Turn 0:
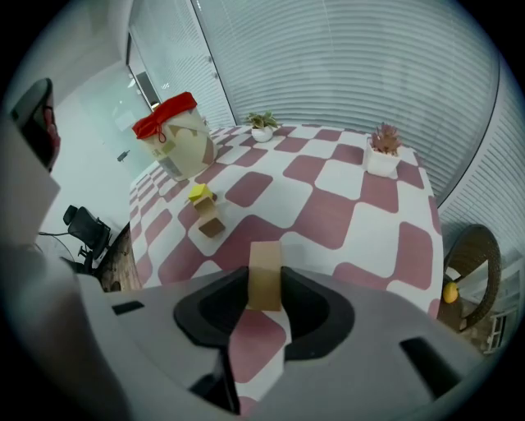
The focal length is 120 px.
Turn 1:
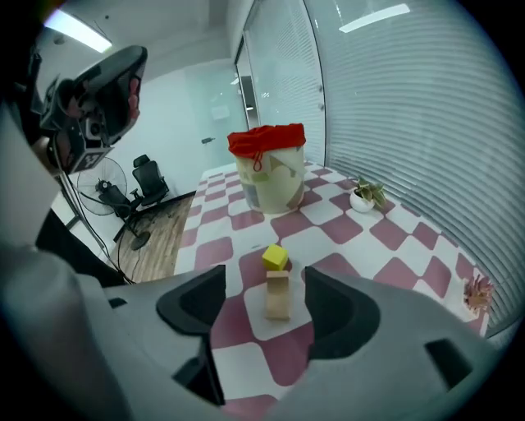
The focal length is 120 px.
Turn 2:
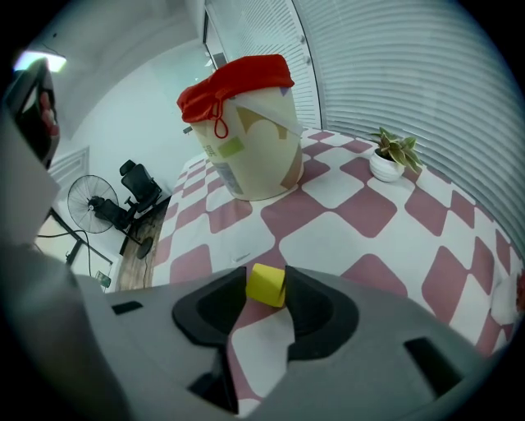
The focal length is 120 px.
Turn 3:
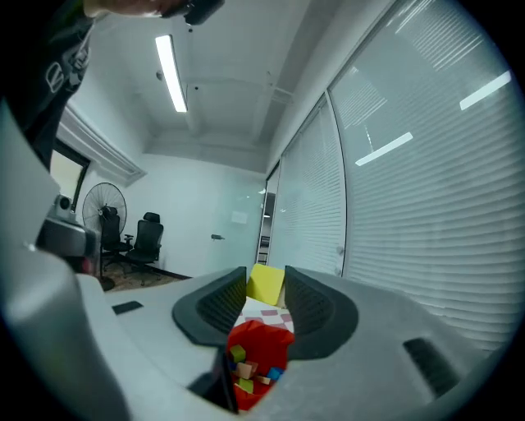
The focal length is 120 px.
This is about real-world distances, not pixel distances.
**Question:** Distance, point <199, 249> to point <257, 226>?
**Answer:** 1228 mm

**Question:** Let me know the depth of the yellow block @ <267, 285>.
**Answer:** 100 mm

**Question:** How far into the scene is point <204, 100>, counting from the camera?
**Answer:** 1869 mm

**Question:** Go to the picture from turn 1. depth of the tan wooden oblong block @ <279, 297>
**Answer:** 135 mm

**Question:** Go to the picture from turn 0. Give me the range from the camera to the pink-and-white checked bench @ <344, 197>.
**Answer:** 162 mm

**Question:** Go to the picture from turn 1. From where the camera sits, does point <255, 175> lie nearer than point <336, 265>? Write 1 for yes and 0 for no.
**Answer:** 0

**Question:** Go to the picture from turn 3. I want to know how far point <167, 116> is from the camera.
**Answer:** 2071 mm

